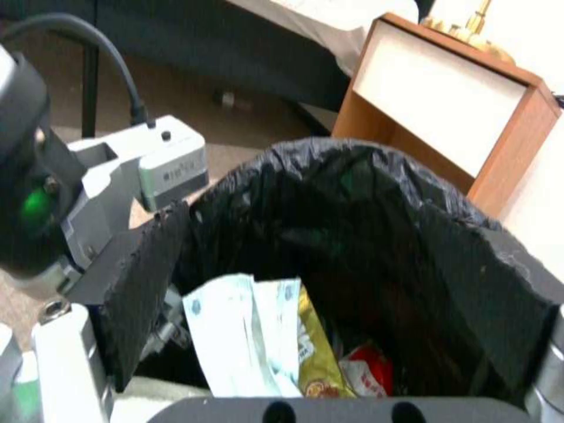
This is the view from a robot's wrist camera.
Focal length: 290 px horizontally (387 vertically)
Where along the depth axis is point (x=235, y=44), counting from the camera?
69.5 centimeters
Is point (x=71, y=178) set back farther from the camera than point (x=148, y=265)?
yes
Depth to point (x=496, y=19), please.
87.1 centimeters
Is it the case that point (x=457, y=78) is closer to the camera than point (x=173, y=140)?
no
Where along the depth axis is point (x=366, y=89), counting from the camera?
76.7 centimeters
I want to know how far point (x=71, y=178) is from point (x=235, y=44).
63.9 centimeters
